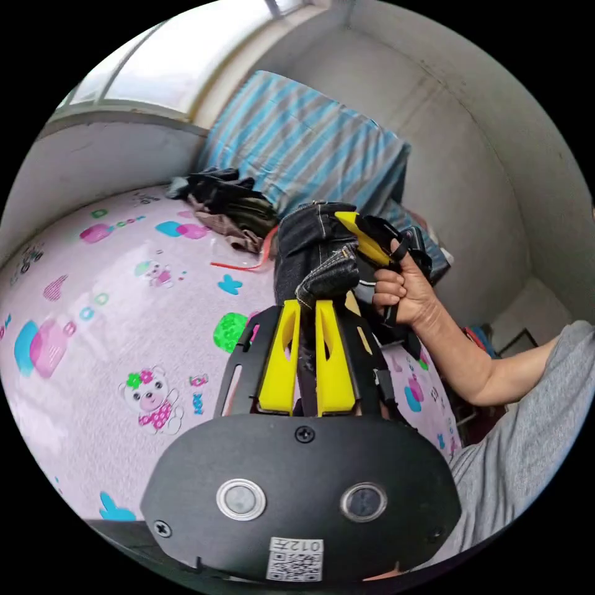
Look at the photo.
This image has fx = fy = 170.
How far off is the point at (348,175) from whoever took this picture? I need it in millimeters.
1010 mm.
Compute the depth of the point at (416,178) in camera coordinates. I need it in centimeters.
131.5 cm.
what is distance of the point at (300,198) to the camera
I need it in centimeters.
111.5 cm.
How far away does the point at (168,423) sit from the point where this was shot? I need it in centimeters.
24.9 cm.
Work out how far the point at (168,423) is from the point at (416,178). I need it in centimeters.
242.8 cm.
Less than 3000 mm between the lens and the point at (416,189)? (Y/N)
Y.
